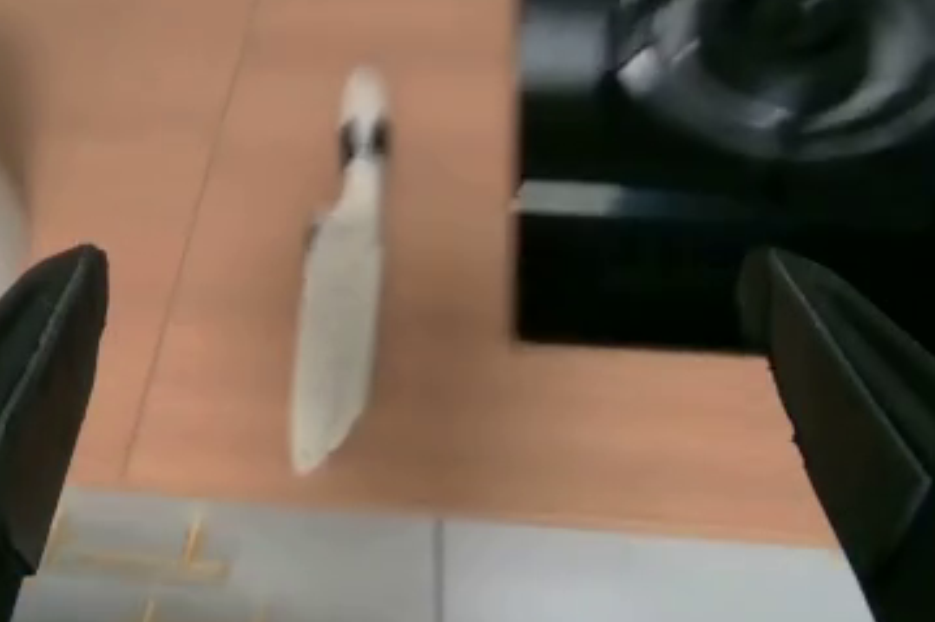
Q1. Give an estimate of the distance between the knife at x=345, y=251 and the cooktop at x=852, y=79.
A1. 0.307 m

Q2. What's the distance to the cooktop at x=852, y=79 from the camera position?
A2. 0.481 m

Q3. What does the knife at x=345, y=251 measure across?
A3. 0.039 m

